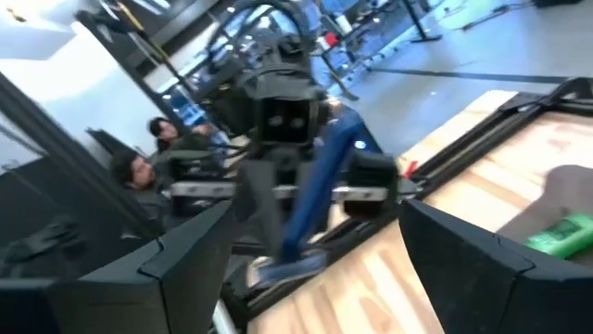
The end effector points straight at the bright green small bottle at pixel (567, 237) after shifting 30.4 cm right and 14.4 cm down.
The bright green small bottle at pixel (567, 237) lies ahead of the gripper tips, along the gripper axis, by 20.1 cm.
